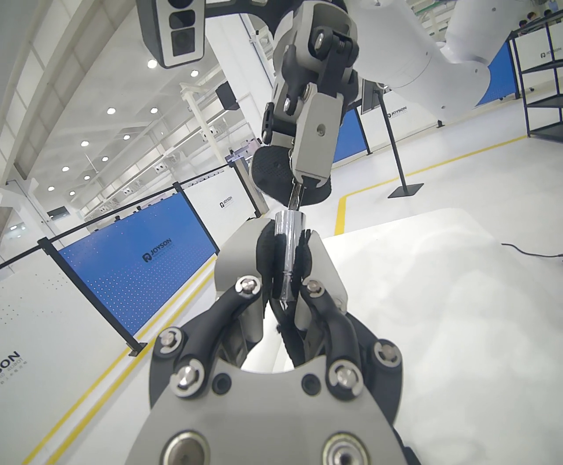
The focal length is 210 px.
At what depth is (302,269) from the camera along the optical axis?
0.364 feet

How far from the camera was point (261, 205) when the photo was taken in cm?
426.1

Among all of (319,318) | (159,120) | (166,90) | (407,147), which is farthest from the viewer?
(159,120)

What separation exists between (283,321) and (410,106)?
553.0cm

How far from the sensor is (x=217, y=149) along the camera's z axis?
18.266ft

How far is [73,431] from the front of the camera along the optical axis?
126.6 cm

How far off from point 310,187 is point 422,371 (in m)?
0.310

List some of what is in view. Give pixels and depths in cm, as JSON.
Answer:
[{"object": "lock", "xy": [287, 222], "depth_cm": 11.6}]

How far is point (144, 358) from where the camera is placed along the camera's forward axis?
5.591 feet

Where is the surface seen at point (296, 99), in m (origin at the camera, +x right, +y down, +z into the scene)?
(0.016, -0.078, 0.117)

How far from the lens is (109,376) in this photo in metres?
1.701

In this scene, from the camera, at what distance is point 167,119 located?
5.816 m

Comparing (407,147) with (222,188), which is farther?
(407,147)

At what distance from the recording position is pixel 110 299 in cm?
179.4

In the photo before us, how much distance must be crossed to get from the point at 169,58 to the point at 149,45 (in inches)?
0.70

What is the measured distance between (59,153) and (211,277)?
576.0 centimetres

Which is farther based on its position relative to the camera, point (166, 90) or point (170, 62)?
point (166, 90)

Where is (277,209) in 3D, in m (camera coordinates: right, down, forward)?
(0.163, -0.525, 4.113)
